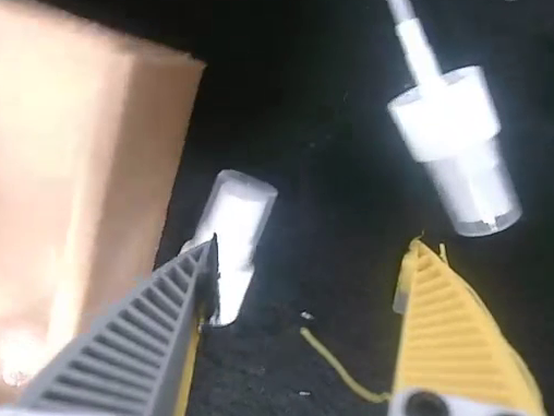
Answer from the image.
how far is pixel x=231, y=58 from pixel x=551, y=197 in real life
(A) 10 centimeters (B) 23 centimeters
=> A
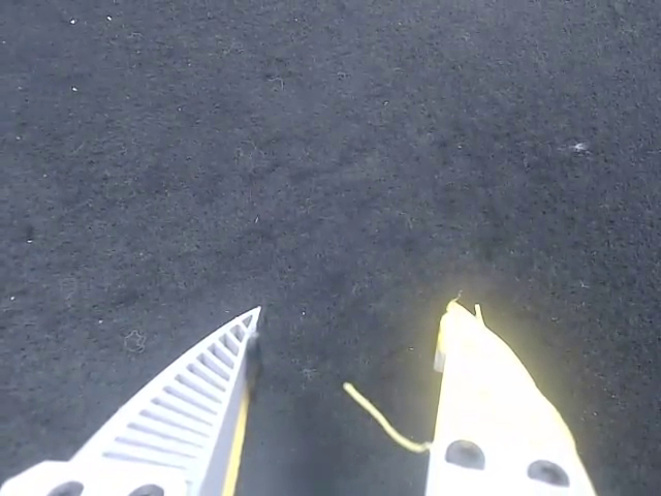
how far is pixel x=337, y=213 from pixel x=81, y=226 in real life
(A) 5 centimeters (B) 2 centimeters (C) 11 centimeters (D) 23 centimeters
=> C
